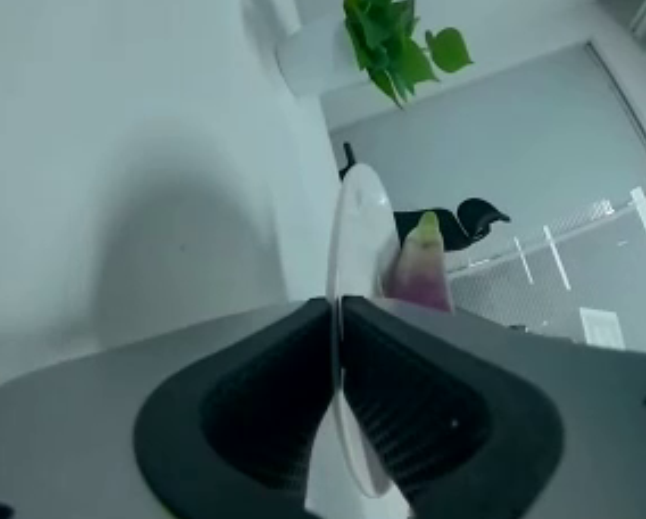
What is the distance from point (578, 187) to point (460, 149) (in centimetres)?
75.9

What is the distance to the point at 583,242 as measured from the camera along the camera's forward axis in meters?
1.748

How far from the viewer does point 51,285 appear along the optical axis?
9.4 cm

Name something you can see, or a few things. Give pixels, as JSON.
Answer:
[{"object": "thin plate", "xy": [358, 226]}, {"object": "eggplant", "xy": [421, 262]}]

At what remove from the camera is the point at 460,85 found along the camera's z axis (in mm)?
1932

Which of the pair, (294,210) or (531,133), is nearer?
(294,210)

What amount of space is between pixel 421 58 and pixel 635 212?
2180 mm

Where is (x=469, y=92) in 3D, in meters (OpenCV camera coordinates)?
(0.969, -1.026, 1.919)

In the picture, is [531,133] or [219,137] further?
[531,133]

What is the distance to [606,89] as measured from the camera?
1630 millimetres

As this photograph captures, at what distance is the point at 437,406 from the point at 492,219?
142.3 centimetres

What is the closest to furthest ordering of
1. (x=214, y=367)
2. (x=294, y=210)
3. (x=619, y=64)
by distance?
(x=214, y=367) < (x=294, y=210) < (x=619, y=64)

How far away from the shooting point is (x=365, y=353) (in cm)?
10.6

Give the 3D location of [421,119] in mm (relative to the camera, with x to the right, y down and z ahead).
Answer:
(647, -867, 2019)

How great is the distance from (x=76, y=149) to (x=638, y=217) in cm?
247.0

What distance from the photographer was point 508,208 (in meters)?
1.873

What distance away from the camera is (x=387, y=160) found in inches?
82.13

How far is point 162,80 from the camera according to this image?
15.6 centimetres
